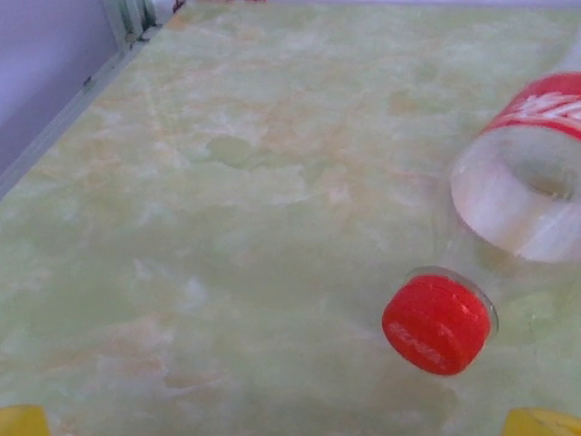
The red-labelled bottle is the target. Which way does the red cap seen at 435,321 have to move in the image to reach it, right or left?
right
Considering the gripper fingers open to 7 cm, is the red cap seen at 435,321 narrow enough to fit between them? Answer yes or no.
Yes
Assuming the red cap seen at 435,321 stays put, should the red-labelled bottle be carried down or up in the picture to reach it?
down
